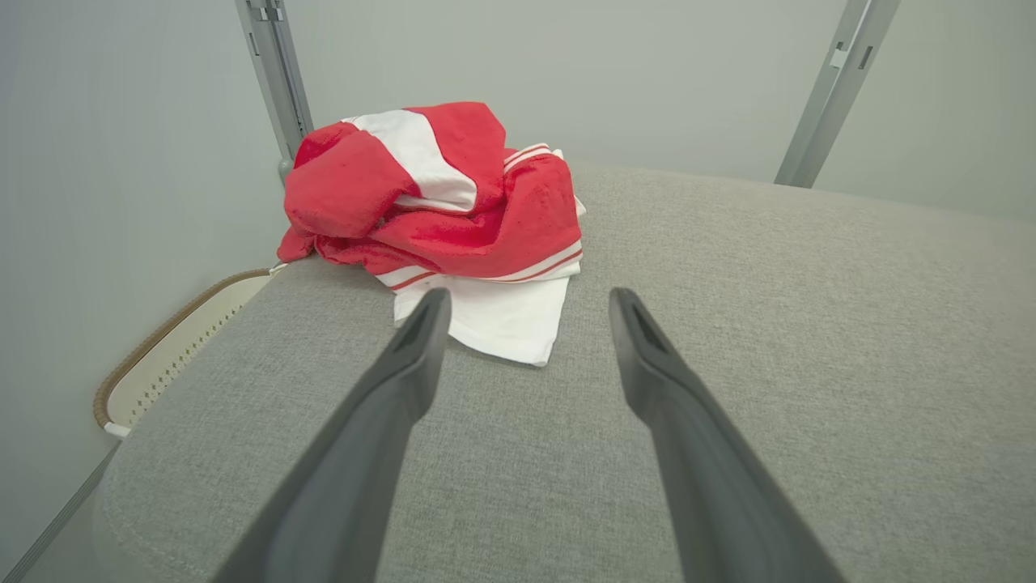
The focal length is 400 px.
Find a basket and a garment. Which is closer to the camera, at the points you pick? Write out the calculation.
Basket: at (134, 385), depth: about 47.7 cm
Garment: at (422, 203), depth: about 26.3 cm
Comparison: 26.3 < 47.7
Closer: garment
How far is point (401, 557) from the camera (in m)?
0.175
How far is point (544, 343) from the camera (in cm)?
24.4
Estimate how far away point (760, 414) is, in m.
0.216
